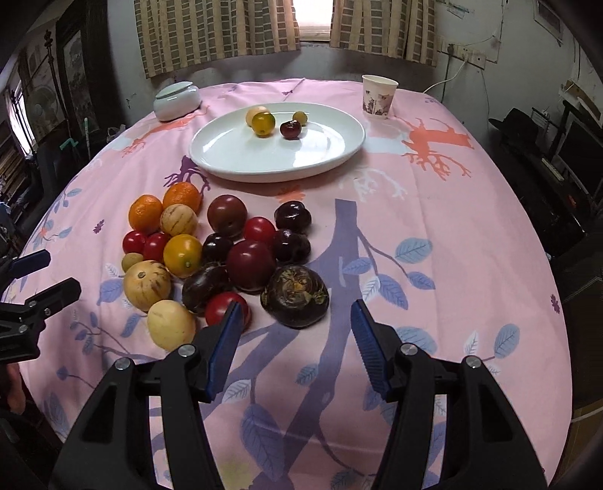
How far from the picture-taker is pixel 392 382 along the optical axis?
0.06 meters

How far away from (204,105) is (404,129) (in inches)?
19.64

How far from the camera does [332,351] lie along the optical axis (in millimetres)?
151

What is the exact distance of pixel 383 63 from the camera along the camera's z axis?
0.78 metres

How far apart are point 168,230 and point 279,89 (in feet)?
1.74

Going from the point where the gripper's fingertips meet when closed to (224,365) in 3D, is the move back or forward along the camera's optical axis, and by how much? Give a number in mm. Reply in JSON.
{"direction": "back", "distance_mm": 48}

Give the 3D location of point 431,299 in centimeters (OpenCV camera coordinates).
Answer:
(11.2, 4.5, 16.8)

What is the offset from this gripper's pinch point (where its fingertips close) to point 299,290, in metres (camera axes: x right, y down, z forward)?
(0.000, -0.006, 0.029)

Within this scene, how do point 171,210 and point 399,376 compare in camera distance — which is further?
point 171,210

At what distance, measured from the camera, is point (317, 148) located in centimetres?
31.0

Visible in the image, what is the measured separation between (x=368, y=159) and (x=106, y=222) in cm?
38.6

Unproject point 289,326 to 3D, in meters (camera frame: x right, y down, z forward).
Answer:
(-0.007, 0.060, 0.166)

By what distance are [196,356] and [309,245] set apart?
0.442 ft

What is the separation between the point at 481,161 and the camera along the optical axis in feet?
0.93

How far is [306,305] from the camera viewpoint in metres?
0.15

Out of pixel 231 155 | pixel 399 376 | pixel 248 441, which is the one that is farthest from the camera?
pixel 231 155

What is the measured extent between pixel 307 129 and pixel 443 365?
37.3cm

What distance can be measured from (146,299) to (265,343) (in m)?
0.10

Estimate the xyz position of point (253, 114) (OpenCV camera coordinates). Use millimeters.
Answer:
(-78, -228, 349)

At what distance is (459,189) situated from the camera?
244 mm

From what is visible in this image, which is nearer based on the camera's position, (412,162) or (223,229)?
(223,229)

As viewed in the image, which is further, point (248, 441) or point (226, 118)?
point (226, 118)

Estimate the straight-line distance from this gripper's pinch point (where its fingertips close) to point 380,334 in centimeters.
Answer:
5.3

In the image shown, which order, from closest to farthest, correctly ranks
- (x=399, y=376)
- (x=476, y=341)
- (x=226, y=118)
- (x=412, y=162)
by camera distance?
1. (x=399, y=376)
2. (x=476, y=341)
3. (x=412, y=162)
4. (x=226, y=118)

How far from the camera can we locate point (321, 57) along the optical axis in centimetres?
83.2

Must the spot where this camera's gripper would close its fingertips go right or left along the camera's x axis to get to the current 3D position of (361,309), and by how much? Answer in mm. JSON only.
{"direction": "right", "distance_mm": 29}

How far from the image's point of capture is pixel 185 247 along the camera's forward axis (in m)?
0.18
